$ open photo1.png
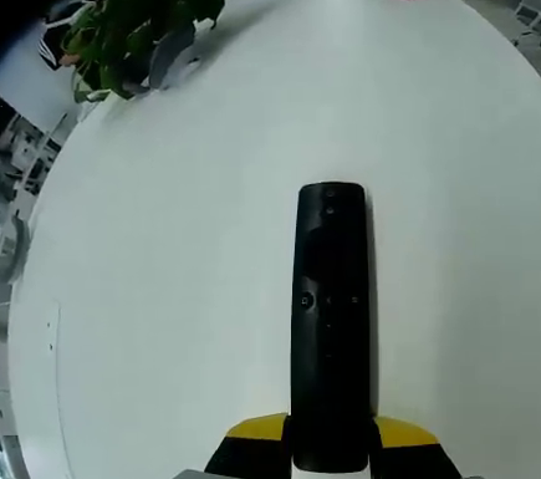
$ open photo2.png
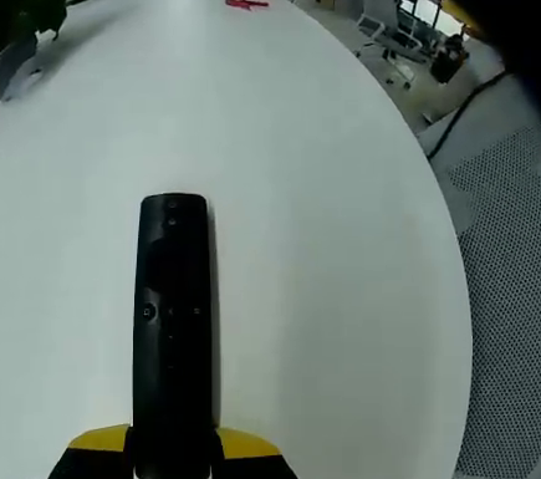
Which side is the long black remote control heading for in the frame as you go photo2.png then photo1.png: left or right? right
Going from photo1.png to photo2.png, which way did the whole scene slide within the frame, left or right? left
